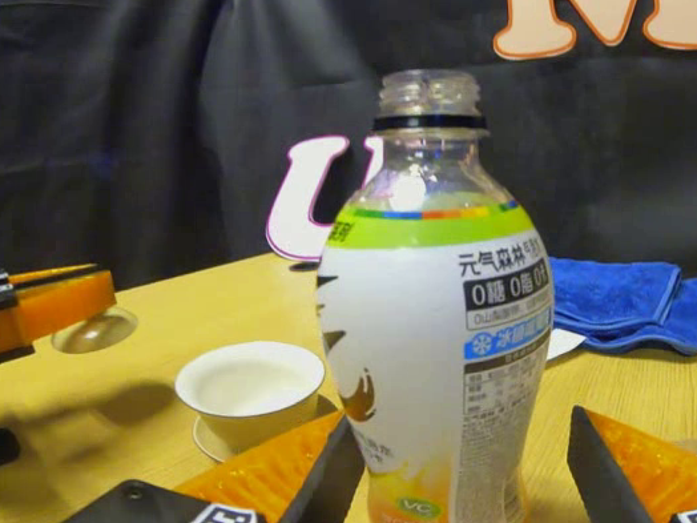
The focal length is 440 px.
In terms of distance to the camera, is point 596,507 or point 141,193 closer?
point 596,507

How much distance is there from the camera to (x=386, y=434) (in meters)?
0.105

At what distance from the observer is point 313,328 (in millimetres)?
511

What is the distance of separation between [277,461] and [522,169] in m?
0.691

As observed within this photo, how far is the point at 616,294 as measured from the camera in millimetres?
425

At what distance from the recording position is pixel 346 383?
0.108 meters

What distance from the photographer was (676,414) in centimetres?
23.1

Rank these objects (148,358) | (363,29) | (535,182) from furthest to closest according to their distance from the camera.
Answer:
(363,29) → (535,182) → (148,358)

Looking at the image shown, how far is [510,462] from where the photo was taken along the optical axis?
0.363 feet

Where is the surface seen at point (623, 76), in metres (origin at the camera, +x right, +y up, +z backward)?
(0.389, 0.314, -0.479)

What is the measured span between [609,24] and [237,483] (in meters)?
0.701

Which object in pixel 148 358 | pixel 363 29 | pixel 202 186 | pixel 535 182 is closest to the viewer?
pixel 148 358

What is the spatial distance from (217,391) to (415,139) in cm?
22.3

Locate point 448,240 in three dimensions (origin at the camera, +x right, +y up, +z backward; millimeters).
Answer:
(21, 5, -88)

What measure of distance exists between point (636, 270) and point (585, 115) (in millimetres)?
296

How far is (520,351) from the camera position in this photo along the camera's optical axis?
0.303ft

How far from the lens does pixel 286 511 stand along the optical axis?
0.088 m

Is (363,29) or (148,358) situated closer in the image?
(148,358)

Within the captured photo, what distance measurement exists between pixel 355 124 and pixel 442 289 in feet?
2.959

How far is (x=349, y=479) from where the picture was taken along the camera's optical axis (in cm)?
12.4

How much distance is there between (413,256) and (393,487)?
0.278 feet

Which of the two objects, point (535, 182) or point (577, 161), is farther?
point (535, 182)

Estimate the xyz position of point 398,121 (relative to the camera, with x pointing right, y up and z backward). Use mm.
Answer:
(11, 37, -96)
